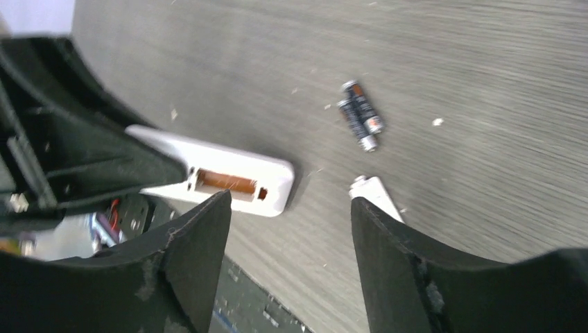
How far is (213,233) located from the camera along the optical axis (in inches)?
4.80

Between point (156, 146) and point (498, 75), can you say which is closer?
point (498, 75)

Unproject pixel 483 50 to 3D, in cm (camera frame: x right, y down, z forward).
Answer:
(11.1, -6.9, 17.5)

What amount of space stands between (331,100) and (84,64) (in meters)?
0.182

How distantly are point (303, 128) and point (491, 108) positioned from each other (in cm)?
13.0

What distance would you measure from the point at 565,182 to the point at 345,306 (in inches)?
6.35

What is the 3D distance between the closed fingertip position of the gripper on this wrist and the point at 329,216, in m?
0.093

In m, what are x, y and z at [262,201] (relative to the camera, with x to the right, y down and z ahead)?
(-0.026, 0.027, 0.236)

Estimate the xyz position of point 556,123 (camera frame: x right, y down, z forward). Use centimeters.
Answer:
(13.9, -2.4, 15.8)

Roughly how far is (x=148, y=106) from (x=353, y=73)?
0.891 feet

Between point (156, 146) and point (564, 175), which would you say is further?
point (156, 146)

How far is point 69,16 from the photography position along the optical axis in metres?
0.494

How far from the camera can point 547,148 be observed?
0.526 ft

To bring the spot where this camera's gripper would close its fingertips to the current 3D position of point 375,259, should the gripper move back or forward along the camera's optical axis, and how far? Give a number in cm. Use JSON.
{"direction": "back", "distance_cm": 4.5}

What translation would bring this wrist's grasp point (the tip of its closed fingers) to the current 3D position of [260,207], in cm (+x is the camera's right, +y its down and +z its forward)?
(-2.5, 1.5, 8.8)

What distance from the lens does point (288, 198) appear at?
25.6 cm

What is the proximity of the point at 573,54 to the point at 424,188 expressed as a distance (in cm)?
10.2

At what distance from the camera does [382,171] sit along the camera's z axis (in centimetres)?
21.1

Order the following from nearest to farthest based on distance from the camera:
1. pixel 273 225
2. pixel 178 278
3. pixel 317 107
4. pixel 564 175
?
1. pixel 178 278
2. pixel 564 175
3. pixel 317 107
4. pixel 273 225

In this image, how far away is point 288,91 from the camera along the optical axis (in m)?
0.253

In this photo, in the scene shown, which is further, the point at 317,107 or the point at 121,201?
the point at 121,201

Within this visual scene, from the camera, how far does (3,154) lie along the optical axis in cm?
17.1

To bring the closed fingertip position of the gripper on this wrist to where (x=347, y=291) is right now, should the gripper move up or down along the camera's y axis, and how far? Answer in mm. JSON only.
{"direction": "down", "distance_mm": 78}

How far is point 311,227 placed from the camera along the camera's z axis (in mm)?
245

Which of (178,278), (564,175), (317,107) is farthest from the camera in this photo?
(317,107)

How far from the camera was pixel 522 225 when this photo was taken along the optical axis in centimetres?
16.7

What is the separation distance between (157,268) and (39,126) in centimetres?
16.5
